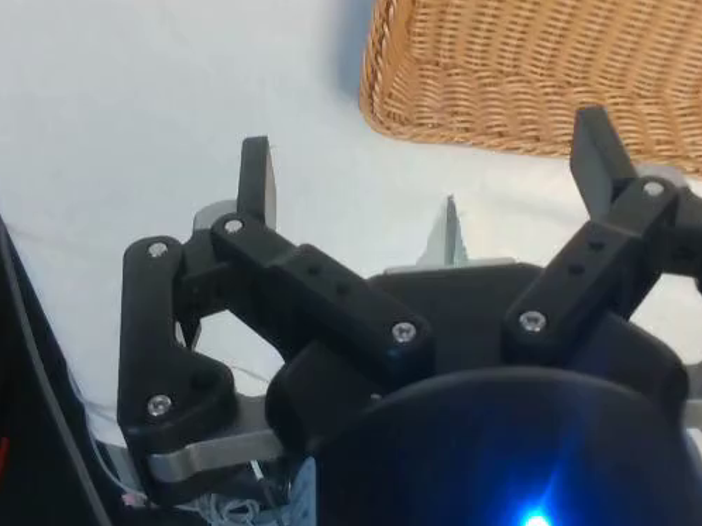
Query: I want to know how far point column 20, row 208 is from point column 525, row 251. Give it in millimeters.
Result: Around 429 millimeters
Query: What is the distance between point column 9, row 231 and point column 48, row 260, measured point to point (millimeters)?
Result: Around 42 millimeters
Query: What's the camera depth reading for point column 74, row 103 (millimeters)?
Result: Around 633 millimeters
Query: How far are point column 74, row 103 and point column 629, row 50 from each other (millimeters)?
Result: Around 398 millimeters
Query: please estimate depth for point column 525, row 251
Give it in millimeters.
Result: Around 745 millimeters
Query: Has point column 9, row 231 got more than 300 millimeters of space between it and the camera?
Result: Yes
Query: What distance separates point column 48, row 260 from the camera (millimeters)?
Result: Around 754 millimeters
